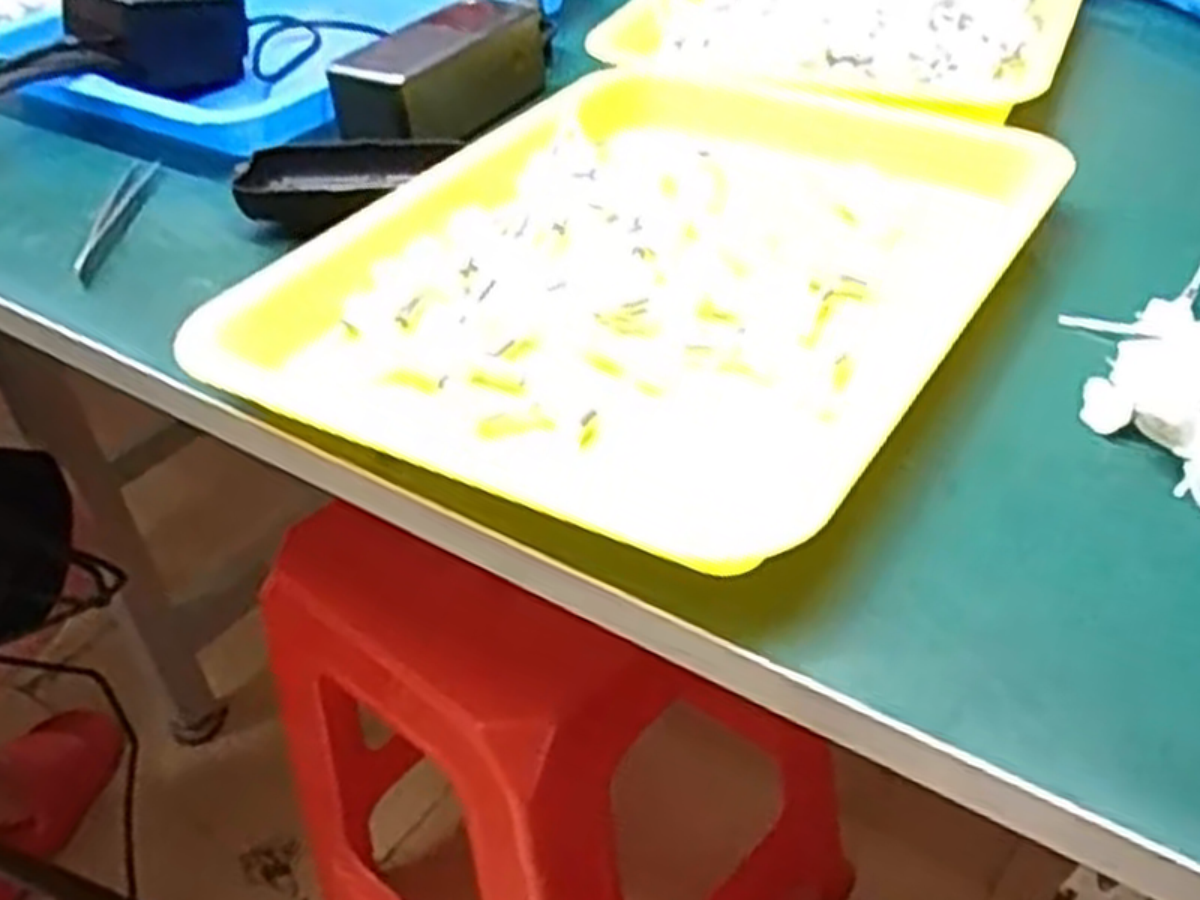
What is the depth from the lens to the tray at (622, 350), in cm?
49.2
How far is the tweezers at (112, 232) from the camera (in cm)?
56.6
